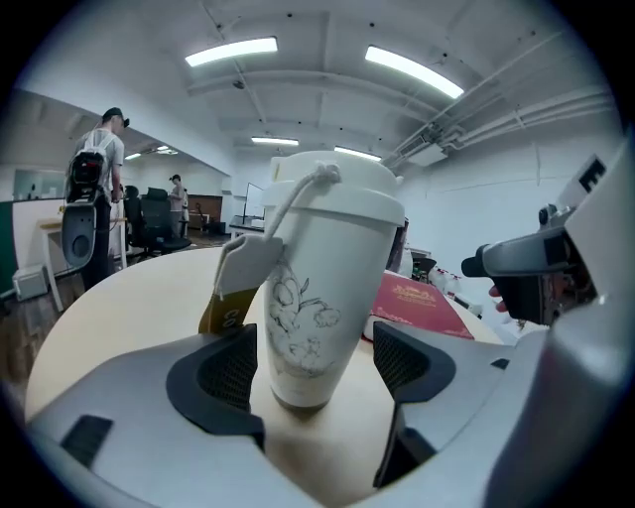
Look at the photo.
### The point at [443, 328] — depth, in m? Answer in JSON.
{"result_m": 0.17}

### how far away is the point at [449, 214] from the camera in this shot
In m, please. Answer in JSON.
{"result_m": 2.50}

### How far is the point at [191, 305] from me, looking through this camera, in m? Answer in JSON.
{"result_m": 0.22}

### distance camera the point at [183, 285]
In m, please. Answer in JSON.
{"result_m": 0.27}

### How much farther from the camera is the point at [383, 147] than the point at [454, 292], in m? Answer in JSON.
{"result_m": 1.63}

### What's the depth of the point at [451, 211] in this frame, in m? Answer in JSON.
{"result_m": 2.45}

### How distant is the point at [451, 211] from the point at [454, 292], in m? Answer in JSON.
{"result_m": 1.65}

